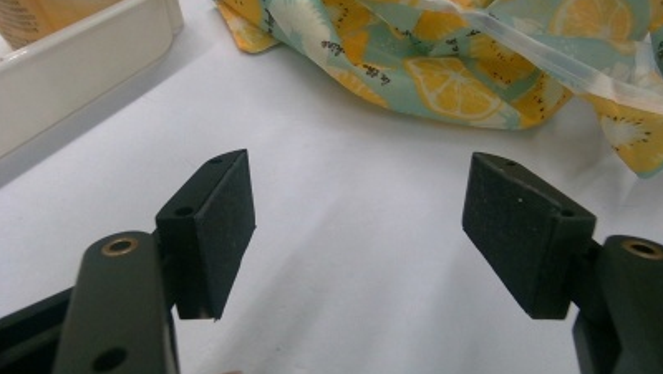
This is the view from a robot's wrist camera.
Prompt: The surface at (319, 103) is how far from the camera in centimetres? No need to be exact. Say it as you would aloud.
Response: Nineteen centimetres

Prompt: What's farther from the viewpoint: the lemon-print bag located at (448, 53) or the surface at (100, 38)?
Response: The lemon-print bag located at (448, 53)

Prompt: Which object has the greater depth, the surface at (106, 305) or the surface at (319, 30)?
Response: The surface at (319, 30)

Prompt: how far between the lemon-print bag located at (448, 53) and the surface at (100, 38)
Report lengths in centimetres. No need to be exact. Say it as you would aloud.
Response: Seventeen centimetres

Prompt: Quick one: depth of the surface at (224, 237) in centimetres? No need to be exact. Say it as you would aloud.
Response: Eight centimetres

